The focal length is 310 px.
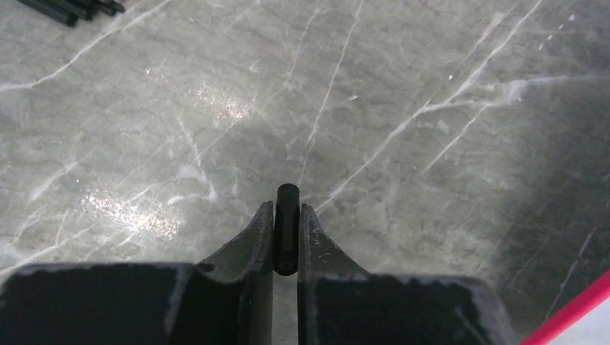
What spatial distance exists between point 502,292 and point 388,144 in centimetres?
13.2

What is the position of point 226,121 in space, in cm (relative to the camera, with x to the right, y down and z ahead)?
(-4.0, -2.7, 16.0)

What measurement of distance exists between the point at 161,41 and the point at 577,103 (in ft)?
0.847

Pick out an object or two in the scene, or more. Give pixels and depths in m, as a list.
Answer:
- short black cylinder (286, 216): 0.130 m

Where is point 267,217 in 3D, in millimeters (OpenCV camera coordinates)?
(-14, 17, 121)

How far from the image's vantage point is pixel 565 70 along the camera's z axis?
20.0 cm

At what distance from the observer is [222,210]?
0.537ft

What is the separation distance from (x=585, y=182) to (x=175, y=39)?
0.902 ft

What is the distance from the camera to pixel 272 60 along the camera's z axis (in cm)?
16.1

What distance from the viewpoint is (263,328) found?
0.310ft

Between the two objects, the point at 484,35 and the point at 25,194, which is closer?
the point at 25,194

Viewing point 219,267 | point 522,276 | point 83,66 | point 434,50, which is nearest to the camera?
point 219,267

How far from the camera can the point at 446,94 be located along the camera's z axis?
0.184 metres

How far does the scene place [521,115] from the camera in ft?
0.644

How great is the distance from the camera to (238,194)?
0.540ft

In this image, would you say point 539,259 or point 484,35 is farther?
point 539,259

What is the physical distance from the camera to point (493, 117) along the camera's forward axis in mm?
192

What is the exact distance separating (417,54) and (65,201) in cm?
20.0
